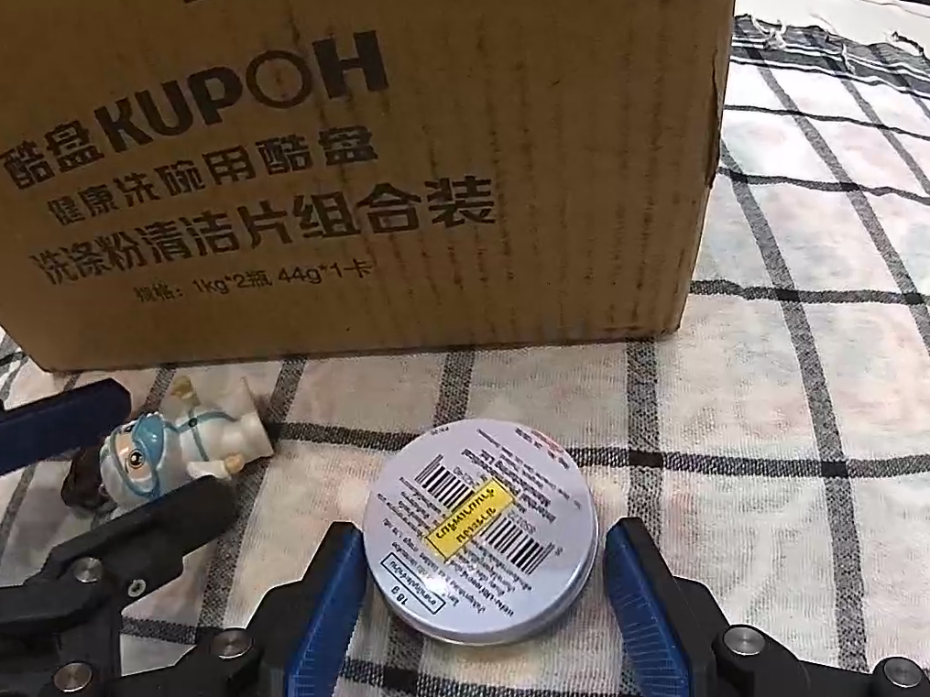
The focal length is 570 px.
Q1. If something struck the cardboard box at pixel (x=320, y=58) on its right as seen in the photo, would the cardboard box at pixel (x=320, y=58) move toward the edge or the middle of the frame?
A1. the edge

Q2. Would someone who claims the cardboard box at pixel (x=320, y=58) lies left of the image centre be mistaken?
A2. no

